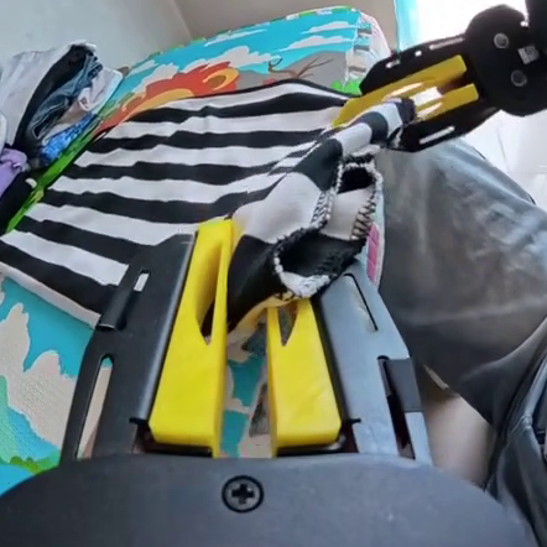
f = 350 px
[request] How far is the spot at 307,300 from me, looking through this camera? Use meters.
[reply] 0.093 meters.
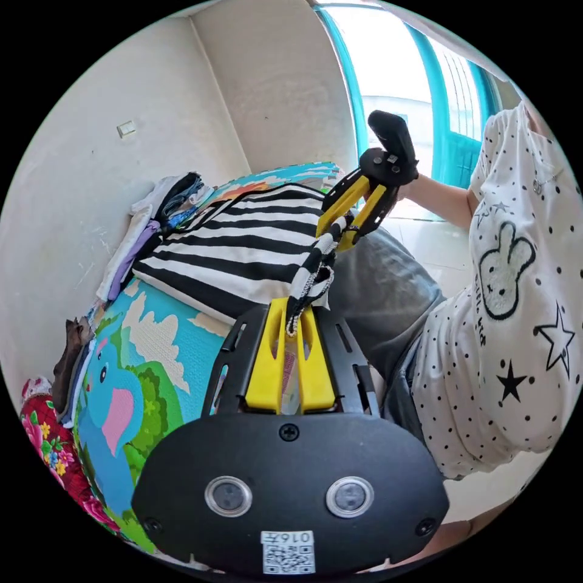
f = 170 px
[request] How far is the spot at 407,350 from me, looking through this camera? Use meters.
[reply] 0.374 meters.
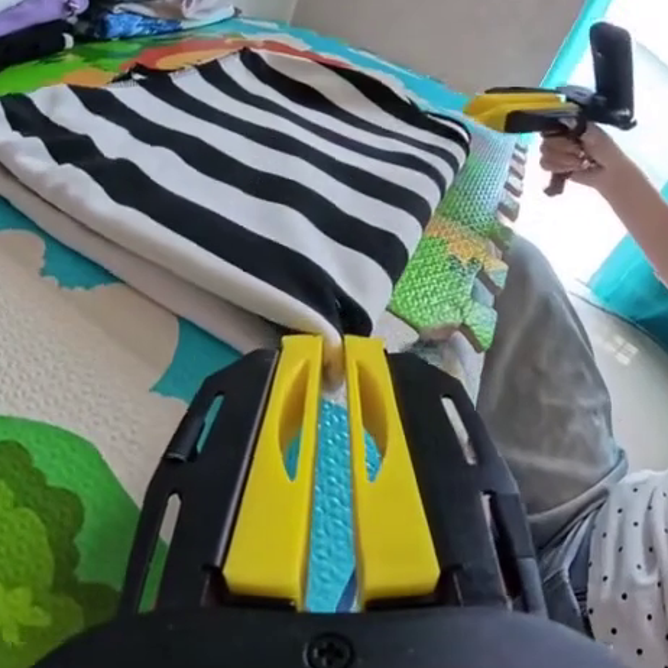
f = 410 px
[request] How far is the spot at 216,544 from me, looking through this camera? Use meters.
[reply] 0.065 meters.
